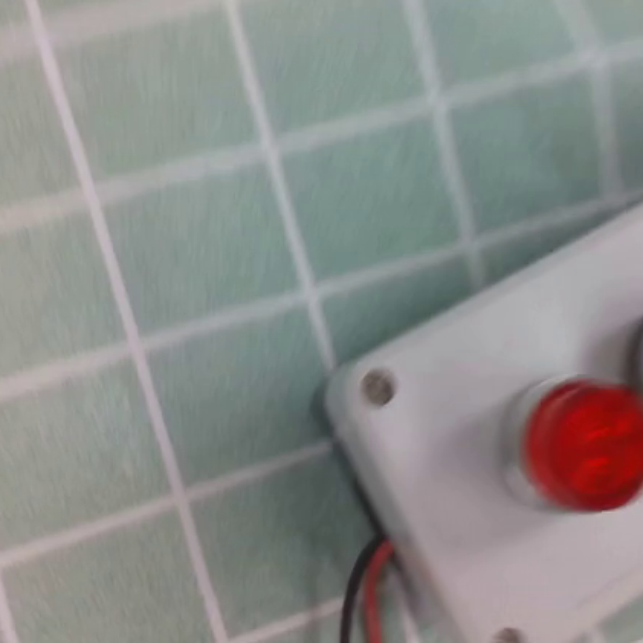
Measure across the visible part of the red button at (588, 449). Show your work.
Physical span ≈ 2.4 cm
Endpoints: (581, 510), (596, 384)
Span in pixels = sqrt((596 - 581)^2 + (510 - 384)^2) = 127 px
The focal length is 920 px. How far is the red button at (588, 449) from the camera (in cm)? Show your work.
Depth = focal length * physical span / span in pixels = 920 * 2.4 / 127 = 17.4 cm
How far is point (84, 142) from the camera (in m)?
0.246
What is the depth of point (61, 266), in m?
0.243
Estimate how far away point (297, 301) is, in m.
0.254
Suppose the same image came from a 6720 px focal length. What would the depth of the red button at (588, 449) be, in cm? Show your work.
Depth = focal length * physical span / span in pixels = 6720 * 2.4 / 127 = 127.0 cm
